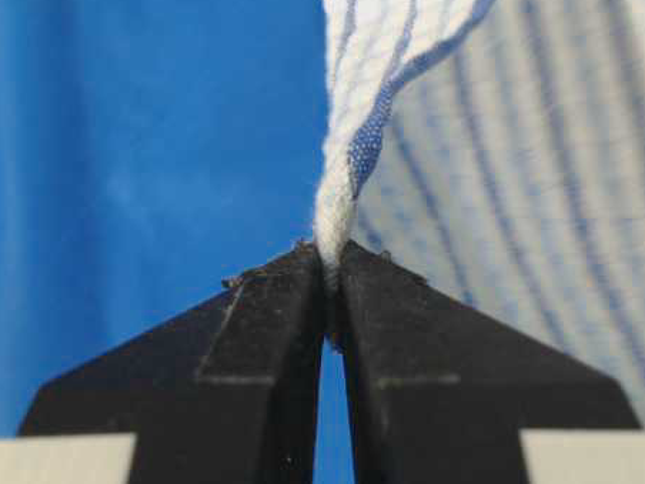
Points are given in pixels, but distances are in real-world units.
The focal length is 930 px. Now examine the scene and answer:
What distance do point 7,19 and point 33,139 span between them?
0.160 ft

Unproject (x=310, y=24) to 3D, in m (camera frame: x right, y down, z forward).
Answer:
(-0.004, -0.075, 0.322)

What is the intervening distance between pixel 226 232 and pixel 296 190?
0.088 ft

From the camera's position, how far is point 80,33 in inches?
12.98

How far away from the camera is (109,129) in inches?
12.56

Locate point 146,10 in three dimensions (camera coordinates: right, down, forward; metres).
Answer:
(-0.062, -0.082, 0.330)

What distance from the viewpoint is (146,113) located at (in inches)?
12.59

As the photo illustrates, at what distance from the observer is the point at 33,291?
30.4cm

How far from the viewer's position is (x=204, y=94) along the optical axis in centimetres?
32.0

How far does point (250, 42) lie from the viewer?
0.32 metres

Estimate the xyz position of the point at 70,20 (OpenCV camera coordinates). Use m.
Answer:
(-0.089, -0.079, 0.331)

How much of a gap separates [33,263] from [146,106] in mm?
65

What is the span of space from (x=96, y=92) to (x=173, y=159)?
0.04 meters

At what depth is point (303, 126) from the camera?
313mm

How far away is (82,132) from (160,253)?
2.03 inches

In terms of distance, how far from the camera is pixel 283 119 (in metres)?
0.32

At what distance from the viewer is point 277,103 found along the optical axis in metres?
0.32
